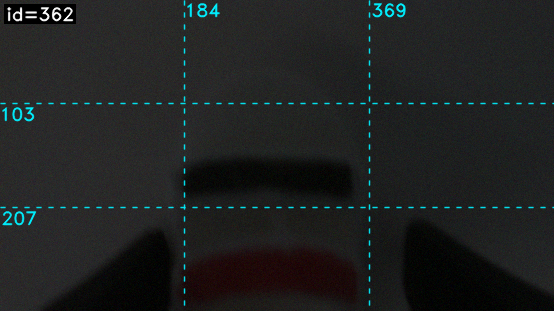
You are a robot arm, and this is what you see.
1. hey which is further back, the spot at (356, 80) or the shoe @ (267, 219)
the spot at (356, 80)
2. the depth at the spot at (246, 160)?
0.099 m
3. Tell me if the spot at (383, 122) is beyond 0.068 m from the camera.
yes
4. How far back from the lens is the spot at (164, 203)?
0.128 m
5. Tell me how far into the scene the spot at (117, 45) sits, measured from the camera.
0.131 m
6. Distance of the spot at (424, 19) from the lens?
0.134 m
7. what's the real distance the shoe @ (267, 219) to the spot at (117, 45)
0.081 m
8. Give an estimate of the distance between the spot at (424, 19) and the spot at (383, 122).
0.038 m
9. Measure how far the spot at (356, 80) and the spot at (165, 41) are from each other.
0.065 m
